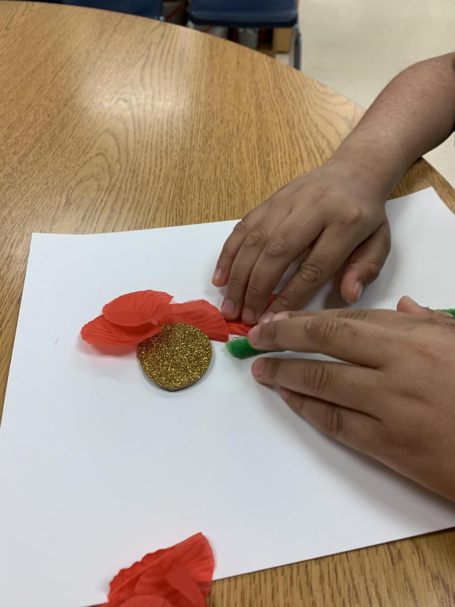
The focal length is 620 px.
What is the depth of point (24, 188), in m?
0.50
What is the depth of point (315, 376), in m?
0.36
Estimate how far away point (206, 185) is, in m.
0.50
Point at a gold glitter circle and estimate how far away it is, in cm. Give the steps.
Location: (175, 355)
Opposite edges: (142, 366), (211, 345)
Size in the image = sqrt((211 - 142)^2 + (366 - 345)^2) = 72 px
Real size: about 4.6 cm
Depth = focal length * real size / size in the image = 620 * 4.6 / 72 = 39.6 cm
